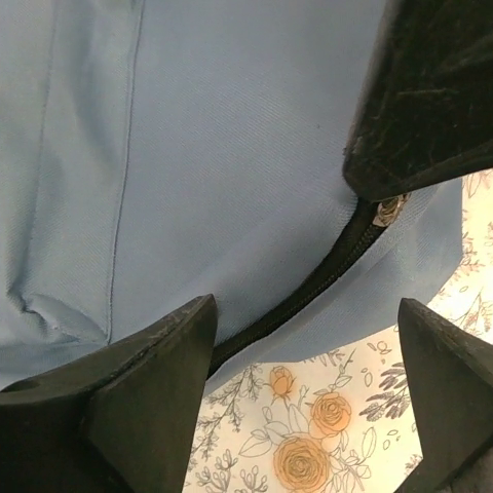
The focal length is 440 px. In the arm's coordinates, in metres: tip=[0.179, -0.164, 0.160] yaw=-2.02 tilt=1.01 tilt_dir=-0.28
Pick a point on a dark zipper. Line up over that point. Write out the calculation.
Dark zipper: pixel (321, 274)
Spot straight below the gripper: (300, 306)
Gap right in the image ≈ 0.008 m
Gap up in the image ≈ 0.011 m
Image right, in the arm's axes = (cos(yaw), sin(yaw)) = (cos(-2.02), sin(-2.02)) = (-0.434, -0.901)
Image up, in the arm's axes = (-sin(yaw), cos(yaw)) = (0.901, -0.434)
Move = gap right × image right + gap up × image up = 0.008 × (-0.434, -0.901) + 0.011 × (0.901, -0.434) = (0.006, -0.012) m
New position = tip + move = (0.179, -0.164) + (0.006, -0.012) = (0.185, -0.176) m
Distance to move = √(0.006² + (-0.012)²) = 0.013 m
Already lined up (within 0.02 m)? 0.013 < 0.02, so yes
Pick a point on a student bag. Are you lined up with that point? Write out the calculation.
Student bag: pixel (178, 155)
Spot straight below the gripper: (300, 306)
Gap right in the image ≈ -0.074 m
Gap up in the image ≈ 0.072 m
Image right, in the arm's axes = (cos(yaw), sin(yaw)) = (cos(-2.02), sin(-2.02)) = (-0.434, -0.901)
Image up, in the arm's axes = (-sin(yaw), cos(yaw)) = (0.901, -0.434)
Move = gap right × image right + gap up × image up = -0.074 × (-0.434, -0.901) + 0.072 × (0.901, -0.434) = (0.097, 0.035) m
New position = tip + move = (0.179, -0.164) + (0.097, 0.035) = (0.276, -0.129) m
Distance to move = √(0.097² + 0.035²) = 0.103 m
Lined up (within 0.02 m)? 0.103 ≥ 0.02, so no
